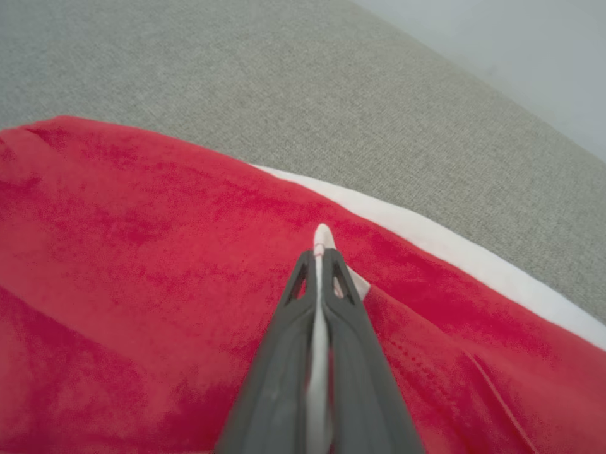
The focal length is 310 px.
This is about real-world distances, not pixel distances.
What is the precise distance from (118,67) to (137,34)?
0.030 meters

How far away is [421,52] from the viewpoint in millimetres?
194

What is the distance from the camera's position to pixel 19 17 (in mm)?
219

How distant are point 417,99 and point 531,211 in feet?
0.273

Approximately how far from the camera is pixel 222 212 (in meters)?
0.124

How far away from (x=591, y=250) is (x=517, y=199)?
0.039 m

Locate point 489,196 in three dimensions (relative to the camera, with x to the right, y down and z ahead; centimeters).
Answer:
(8.6, -1.4, 13.6)

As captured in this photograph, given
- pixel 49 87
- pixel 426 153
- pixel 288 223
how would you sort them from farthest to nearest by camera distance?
pixel 49 87
pixel 426 153
pixel 288 223

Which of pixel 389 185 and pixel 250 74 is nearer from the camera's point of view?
pixel 389 185

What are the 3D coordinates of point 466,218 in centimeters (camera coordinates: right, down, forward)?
(7.2, -0.4, 13.1)

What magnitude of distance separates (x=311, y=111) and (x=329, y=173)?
0.133 feet

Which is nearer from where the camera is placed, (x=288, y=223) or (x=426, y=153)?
(x=288, y=223)

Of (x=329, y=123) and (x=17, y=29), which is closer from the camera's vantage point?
(x=329, y=123)

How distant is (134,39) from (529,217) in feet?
0.779

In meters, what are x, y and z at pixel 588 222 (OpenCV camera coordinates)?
(0.132, -0.003, 0.130)

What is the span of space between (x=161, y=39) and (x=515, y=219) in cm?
21.7

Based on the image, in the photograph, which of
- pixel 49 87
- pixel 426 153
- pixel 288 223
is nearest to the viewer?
pixel 288 223

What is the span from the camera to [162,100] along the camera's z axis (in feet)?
0.551

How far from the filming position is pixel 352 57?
186mm

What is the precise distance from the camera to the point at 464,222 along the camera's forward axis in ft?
0.426

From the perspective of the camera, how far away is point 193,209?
12.5 centimetres

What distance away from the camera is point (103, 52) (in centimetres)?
19.0

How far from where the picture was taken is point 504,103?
0.172 meters
